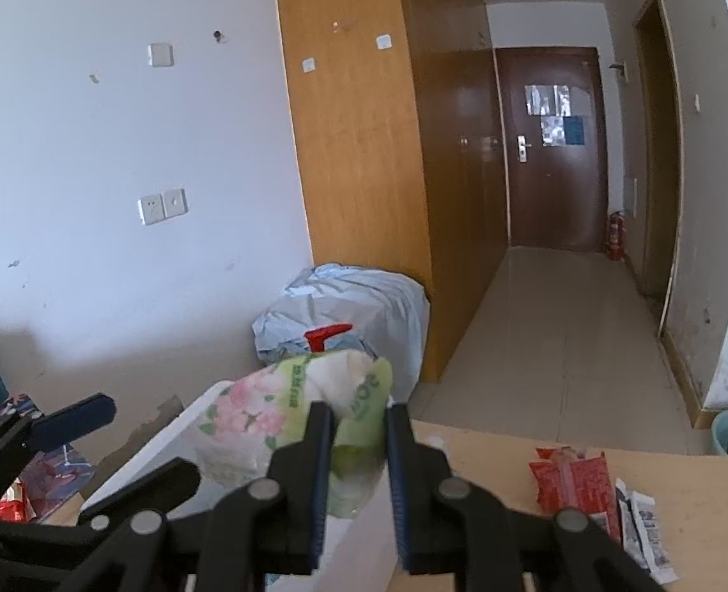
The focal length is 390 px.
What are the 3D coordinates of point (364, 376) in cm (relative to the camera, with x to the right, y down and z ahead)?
(0.0, 2.4, 11.7)

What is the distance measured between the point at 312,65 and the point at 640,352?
217.5cm

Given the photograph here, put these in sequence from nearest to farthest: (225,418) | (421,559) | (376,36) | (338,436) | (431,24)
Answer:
(421,559), (338,436), (225,418), (376,36), (431,24)

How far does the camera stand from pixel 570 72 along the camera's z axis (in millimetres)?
2842

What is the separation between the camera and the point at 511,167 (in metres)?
3.47

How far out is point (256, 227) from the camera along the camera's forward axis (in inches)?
59.16

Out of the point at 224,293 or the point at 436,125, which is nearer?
the point at 224,293

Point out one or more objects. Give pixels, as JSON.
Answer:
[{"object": "light wooden table", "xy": [696, 544]}]

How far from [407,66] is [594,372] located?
1622mm

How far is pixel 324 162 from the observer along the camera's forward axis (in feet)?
5.39

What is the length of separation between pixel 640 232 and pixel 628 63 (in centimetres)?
137.0

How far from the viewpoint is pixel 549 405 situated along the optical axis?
4.995ft

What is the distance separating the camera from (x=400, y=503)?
77 millimetres

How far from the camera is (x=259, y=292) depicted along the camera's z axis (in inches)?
60.90

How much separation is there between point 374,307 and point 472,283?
3.568 ft

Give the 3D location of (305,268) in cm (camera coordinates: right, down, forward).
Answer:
(-27.1, -12.7, 181.5)

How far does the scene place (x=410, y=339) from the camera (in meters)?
1.55

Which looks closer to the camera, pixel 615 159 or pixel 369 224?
pixel 369 224
